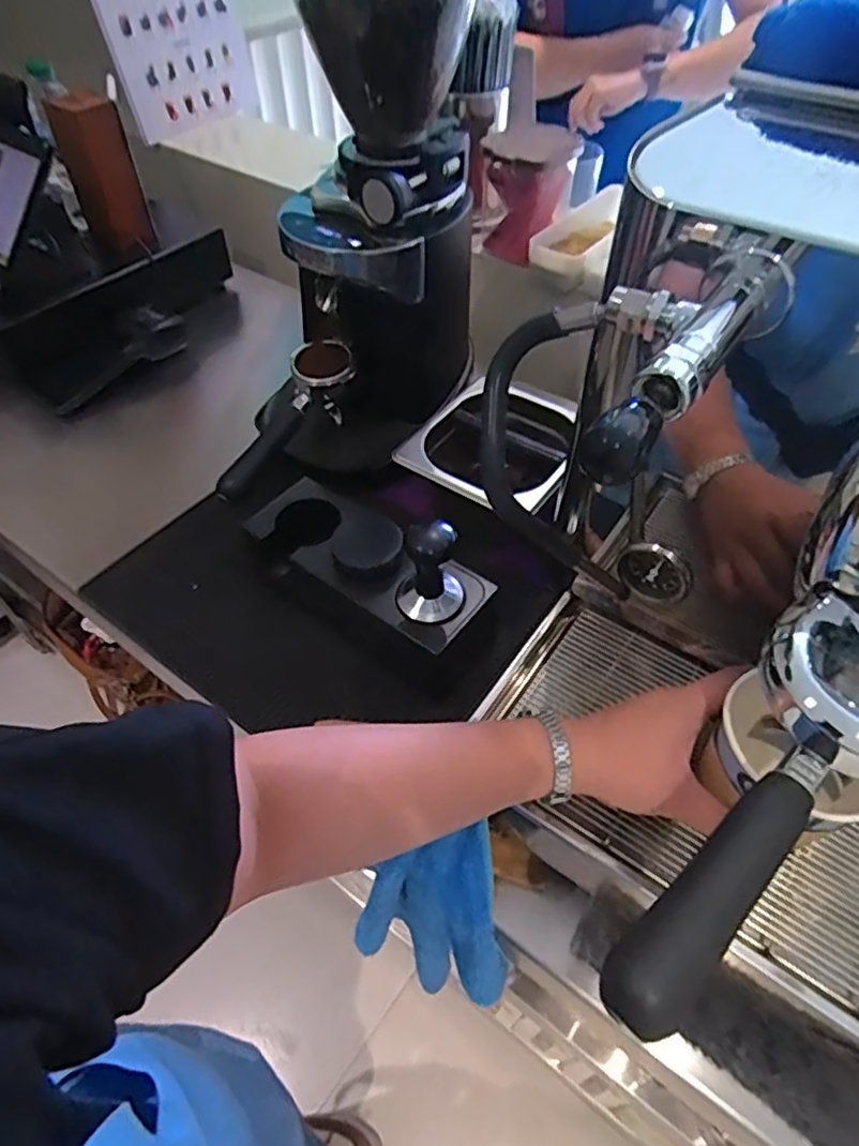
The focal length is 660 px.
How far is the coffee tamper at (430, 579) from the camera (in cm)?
54.4
